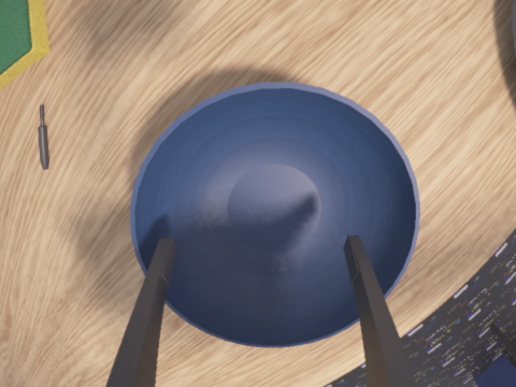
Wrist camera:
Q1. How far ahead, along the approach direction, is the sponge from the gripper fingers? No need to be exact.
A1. 3 inches

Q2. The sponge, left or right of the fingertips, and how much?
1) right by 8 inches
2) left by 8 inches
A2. 2)

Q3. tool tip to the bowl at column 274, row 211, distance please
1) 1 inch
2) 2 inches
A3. 2)

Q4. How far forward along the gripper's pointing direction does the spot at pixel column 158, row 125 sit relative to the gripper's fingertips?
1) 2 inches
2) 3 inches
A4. 2)

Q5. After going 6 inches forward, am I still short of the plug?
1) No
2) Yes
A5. 1)

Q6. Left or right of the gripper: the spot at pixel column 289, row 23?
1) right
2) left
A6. 1)

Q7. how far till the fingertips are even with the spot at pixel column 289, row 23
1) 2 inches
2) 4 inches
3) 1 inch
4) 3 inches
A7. 2)

